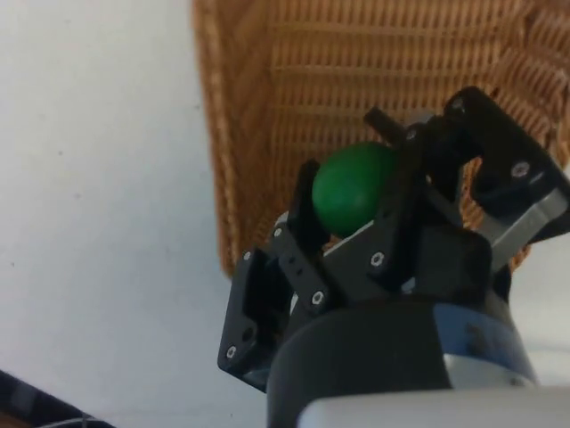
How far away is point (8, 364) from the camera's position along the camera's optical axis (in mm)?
602

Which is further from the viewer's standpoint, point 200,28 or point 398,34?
point 398,34

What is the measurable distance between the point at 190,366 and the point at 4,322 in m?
0.19

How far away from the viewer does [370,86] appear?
1.043 feet

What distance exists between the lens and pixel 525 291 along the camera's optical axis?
0.46 meters

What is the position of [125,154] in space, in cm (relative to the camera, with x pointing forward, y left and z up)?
(37.5, 11.1, 4.7)

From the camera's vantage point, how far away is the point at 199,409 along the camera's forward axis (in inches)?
26.16

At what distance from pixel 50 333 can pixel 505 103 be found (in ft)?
1.54

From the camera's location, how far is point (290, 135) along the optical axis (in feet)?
1.13

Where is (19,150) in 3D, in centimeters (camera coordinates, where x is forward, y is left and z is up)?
(37.8, 18.5, 5.1)

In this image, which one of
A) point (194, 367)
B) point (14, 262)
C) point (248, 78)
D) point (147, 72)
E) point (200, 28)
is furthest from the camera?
point (194, 367)

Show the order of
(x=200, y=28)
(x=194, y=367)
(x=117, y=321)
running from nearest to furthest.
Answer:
(x=200, y=28), (x=117, y=321), (x=194, y=367)

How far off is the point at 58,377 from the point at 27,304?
0.471ft

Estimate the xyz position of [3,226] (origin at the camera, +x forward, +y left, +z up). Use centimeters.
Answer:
(43.6, 22.6, -0.2)

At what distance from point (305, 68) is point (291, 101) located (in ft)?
0.08

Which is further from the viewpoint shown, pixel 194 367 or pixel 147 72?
pixel 194 367

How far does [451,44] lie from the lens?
0.977 ft

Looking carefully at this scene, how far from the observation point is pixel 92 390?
63.8cm

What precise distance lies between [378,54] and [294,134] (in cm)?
7.3

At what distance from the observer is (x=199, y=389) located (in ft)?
2.05

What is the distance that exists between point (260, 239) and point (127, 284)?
0.562 ft

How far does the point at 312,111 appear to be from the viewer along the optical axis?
332mm

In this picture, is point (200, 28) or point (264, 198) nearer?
point (200, 28)
